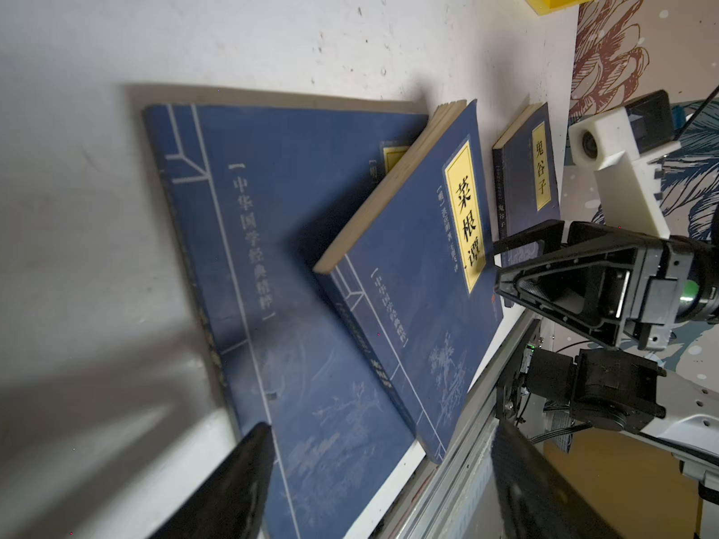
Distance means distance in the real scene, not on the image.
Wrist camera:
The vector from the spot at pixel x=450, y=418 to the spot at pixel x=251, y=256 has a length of 7 inches.
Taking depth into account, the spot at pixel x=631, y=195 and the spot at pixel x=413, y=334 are 7 inches apart.
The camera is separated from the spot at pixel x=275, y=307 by 4 inches.
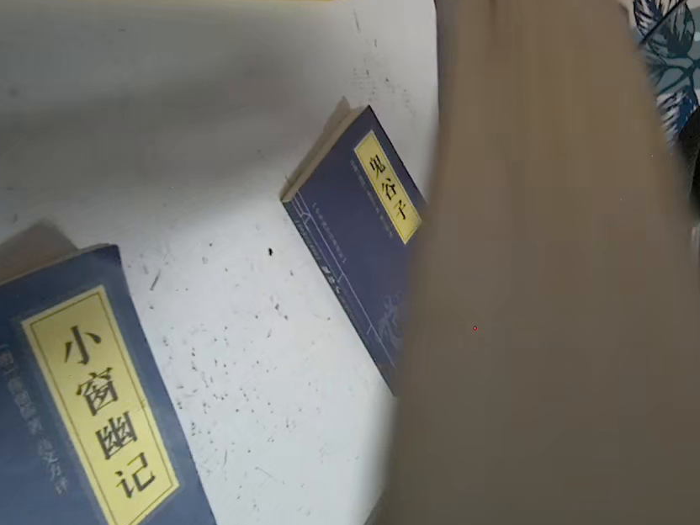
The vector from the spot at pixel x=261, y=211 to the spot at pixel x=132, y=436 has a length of 6 inches.
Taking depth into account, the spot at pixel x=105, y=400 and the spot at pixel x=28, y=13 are 6 inches apart.
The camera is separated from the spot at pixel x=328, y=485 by 16 inches.
